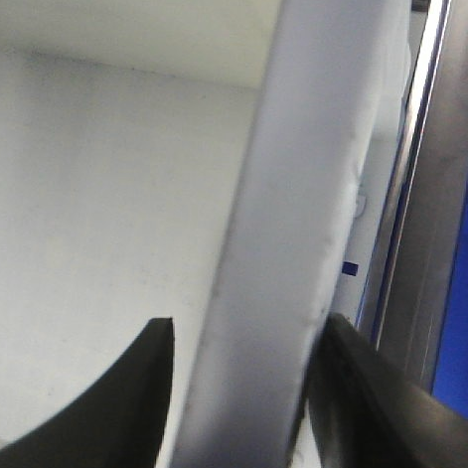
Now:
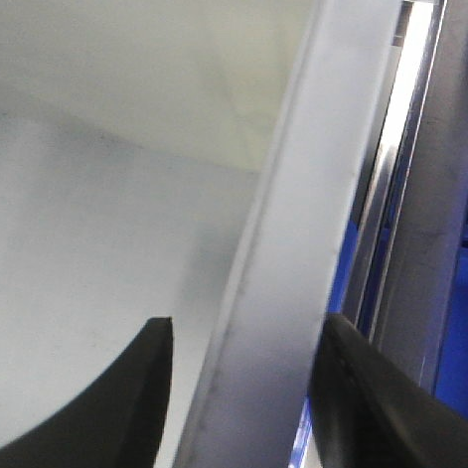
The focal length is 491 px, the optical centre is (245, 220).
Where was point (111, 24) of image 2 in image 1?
out of view
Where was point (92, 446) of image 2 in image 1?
on the gripper
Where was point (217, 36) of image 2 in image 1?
out of view
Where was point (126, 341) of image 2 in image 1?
[193, 258]
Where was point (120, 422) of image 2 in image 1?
on the gripper
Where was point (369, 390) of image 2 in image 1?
on the gripper
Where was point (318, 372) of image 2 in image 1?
on the gripper
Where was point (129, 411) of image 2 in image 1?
on the gripper
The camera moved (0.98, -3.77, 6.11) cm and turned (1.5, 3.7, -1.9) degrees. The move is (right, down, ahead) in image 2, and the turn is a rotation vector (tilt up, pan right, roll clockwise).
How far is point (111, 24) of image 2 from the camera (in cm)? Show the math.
Match in image 1: out of view, so can't triangulate
Estimated depth ≈ 17.2 cm
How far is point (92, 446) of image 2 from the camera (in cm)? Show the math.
Match in image 1: it moves with the camera, so can't triangulate
Estimated depth ≈ 6.6 cm
